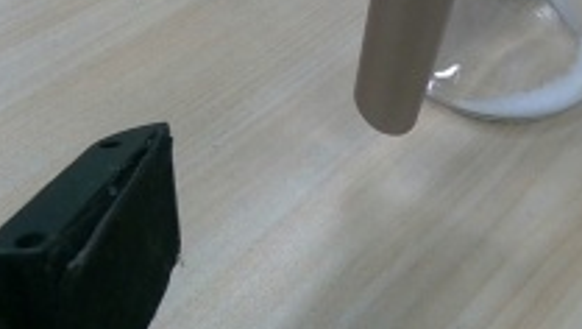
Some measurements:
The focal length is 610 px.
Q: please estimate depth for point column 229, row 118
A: 182 mm
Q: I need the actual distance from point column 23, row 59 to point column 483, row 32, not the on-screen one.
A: 139 mm
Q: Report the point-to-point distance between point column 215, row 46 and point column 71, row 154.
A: 56 mm
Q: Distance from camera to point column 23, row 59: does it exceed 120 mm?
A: yep
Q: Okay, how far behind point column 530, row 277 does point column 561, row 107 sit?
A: 25 mm
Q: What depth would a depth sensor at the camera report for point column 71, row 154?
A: 175 mm
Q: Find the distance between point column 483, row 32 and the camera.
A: 156 mm
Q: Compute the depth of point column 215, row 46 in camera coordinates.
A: 198 mm
